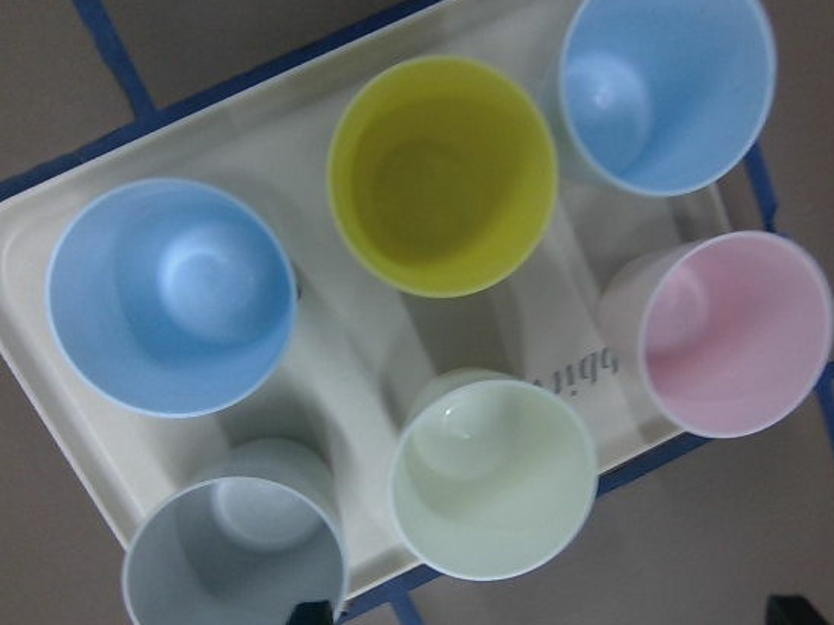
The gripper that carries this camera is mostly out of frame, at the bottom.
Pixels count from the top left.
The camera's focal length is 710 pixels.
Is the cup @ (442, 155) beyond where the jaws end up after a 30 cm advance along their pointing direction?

nope

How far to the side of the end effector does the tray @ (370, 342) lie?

left: 6.8 cm

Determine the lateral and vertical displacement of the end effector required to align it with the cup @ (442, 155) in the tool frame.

left: 3.4 cm, then up: 12.6 cm

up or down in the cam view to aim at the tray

up

